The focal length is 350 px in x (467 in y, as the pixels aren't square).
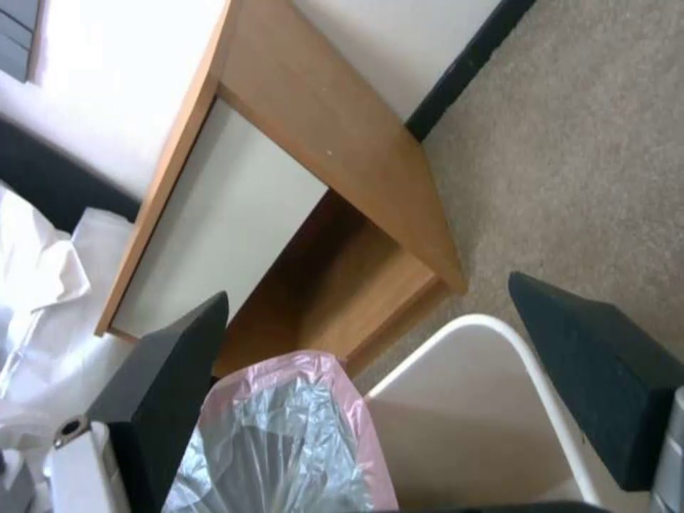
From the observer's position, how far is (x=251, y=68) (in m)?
0.397

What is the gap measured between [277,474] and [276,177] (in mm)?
241

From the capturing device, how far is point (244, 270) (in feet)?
1.601

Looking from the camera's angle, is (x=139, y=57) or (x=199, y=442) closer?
(x=199, y=442)

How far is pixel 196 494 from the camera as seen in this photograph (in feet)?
0.917

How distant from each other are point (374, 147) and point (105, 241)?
1.830 feet

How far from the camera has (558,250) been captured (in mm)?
487

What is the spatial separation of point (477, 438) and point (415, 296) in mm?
283

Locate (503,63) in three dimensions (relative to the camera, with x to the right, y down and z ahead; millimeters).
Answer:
(309, -282, 666)

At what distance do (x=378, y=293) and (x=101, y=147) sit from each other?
0.627 metres

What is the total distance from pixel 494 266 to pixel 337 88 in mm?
336

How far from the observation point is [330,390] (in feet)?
0.925

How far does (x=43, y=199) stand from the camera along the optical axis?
2.291 feet

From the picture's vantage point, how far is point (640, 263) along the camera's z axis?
16.16 inches

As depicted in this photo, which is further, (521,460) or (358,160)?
(358,160)

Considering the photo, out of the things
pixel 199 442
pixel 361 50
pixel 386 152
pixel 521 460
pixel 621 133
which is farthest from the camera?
pixel 361 50

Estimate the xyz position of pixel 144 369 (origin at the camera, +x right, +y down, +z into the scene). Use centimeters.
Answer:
(-4.9, 2.0, 8.4)

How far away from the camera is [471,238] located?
0.607 meters

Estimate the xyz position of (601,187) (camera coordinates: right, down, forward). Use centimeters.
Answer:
(35.1, -7.2, 46.7)

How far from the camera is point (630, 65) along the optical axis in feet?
1.590

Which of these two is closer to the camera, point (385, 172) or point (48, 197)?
point (385, 172)

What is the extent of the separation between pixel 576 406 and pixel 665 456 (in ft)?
0.071

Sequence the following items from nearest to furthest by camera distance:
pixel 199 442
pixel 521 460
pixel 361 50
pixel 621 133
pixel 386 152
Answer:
pixel 199 442 < pixel 521 460 < pixel 621 133 < pixel 386 152 < pixel 361 50
